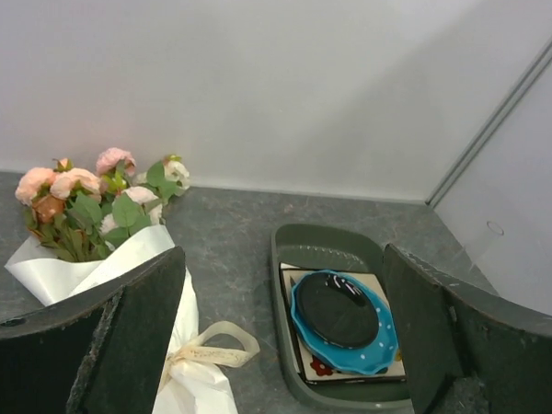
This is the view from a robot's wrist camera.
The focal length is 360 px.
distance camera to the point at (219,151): 787 mm
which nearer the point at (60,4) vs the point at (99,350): the point at (99,350)
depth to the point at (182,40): 613 mm
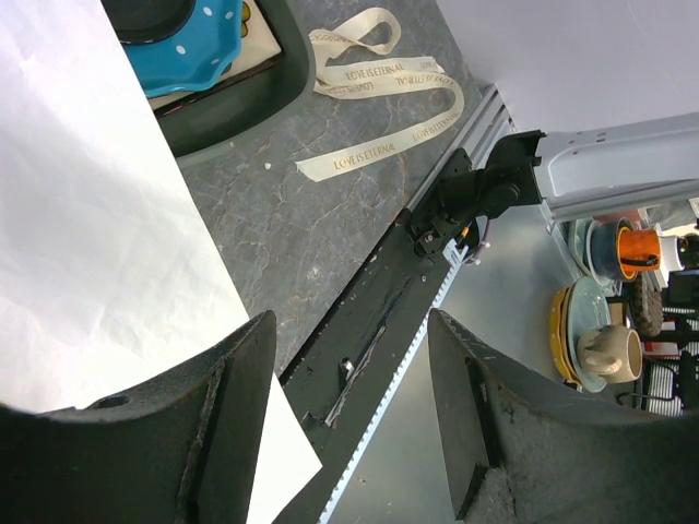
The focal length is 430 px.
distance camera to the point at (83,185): 256 mm
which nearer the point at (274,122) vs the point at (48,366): the point at (48,366)
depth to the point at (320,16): 493 mm
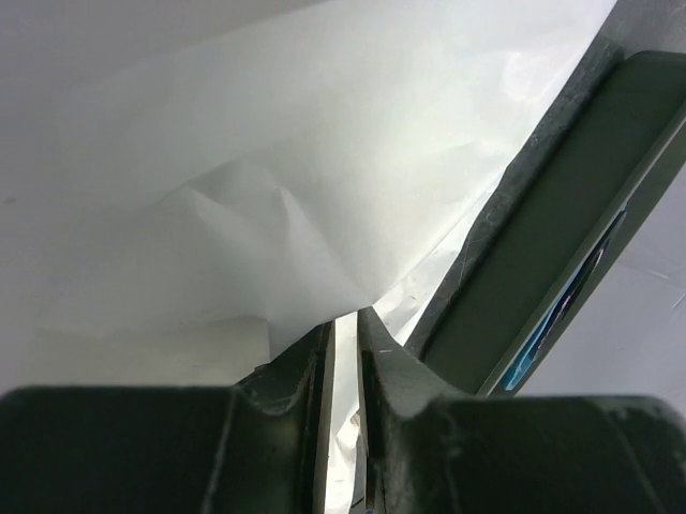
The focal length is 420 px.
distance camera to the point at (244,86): 109 mm
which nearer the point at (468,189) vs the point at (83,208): the point at (83,208)
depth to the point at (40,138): 84 mm
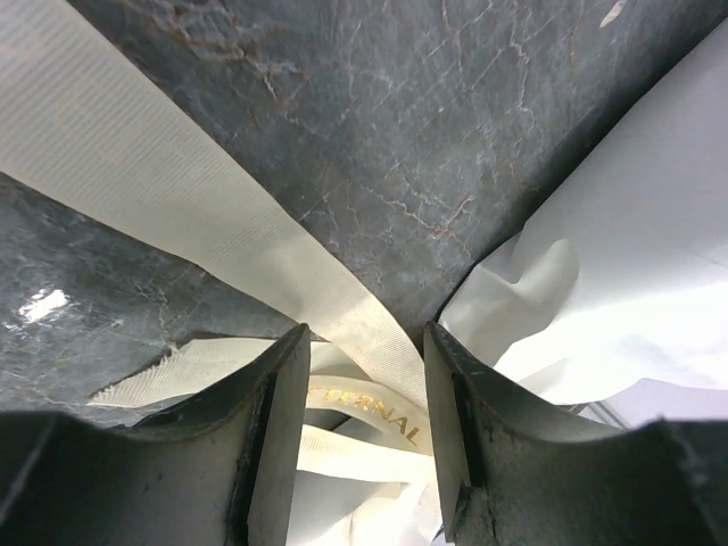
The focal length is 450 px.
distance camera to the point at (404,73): 109 mm
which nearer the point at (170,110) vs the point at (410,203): the point at (170,110)
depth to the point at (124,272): 99 mm
